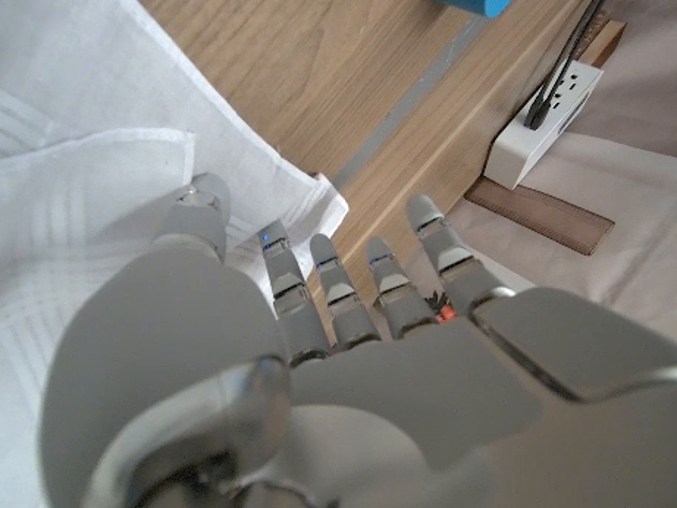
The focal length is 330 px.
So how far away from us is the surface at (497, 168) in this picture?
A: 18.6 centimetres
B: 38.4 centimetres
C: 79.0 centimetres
B: 38.4 centimetres
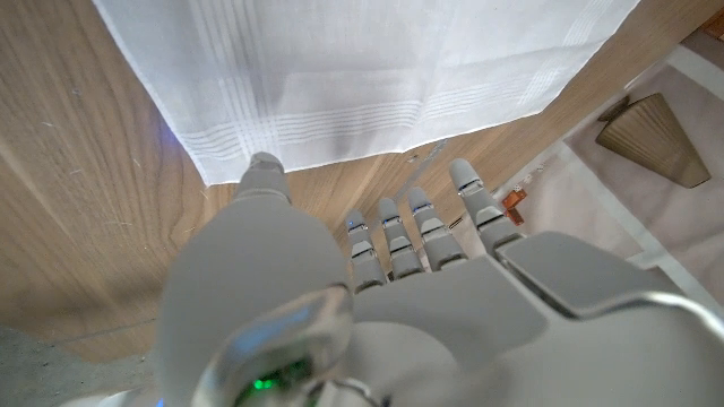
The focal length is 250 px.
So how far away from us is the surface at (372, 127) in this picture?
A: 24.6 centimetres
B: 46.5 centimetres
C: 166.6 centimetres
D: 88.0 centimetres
A: 24.6 centimetres
